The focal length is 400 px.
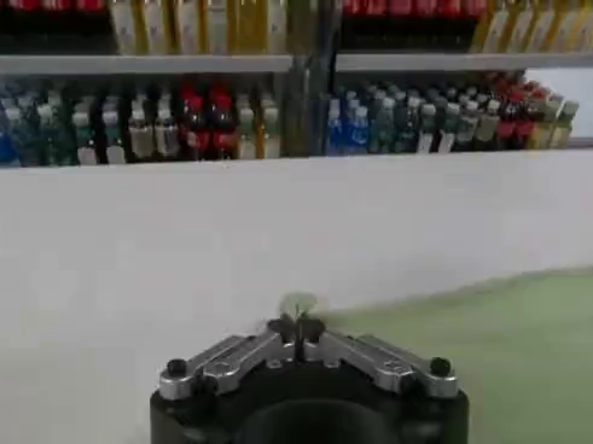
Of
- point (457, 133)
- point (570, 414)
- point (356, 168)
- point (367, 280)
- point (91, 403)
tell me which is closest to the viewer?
point (91, 403)

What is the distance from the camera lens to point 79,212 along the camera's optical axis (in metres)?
0.303

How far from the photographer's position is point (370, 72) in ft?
4.357

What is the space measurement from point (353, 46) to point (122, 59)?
0.589 metres

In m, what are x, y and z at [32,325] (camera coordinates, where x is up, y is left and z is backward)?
(-0.059, 0.150, -0.215)

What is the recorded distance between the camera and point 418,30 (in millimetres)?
1105

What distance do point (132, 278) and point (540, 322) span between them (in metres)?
0.260

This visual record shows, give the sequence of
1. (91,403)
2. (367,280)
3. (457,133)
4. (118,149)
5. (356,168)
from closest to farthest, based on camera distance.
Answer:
1. (91,403)
2. (367,280)
3. (356,168)
4. (118,149)
5. (457,133)

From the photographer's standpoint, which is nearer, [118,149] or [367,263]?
[367,263]

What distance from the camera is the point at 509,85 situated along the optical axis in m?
1.372

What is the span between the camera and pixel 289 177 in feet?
1.230

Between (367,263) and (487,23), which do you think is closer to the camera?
(367,263)

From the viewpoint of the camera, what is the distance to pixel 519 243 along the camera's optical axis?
32.4 cm

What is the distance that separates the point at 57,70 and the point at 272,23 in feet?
1.720

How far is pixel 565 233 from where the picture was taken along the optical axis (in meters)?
0.341

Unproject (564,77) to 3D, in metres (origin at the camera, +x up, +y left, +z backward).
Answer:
(0.694, -1.286, -1.996)

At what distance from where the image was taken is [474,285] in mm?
278

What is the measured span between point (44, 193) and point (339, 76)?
3.791ft

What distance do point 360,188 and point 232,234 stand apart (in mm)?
134

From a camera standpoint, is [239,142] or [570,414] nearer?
[570,414]

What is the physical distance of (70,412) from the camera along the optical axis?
179mm

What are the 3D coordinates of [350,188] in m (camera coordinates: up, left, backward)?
(0.030, -0.049, -0.368)

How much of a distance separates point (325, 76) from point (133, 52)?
18.50 inches
